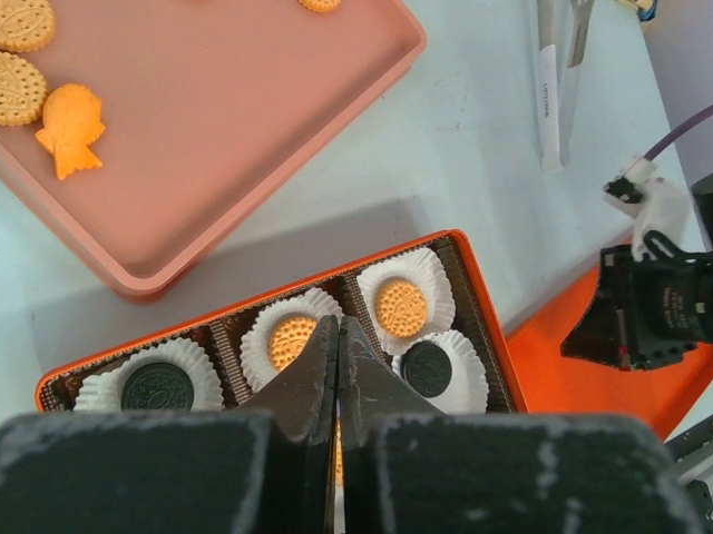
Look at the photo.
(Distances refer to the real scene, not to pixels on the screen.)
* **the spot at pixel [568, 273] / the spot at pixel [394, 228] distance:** 21.9 centimeters.
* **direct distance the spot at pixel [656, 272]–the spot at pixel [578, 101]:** 29.4 centimeters.
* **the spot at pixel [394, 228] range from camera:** 43.4 centimeters.
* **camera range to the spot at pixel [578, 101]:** 57.7 centimeters.
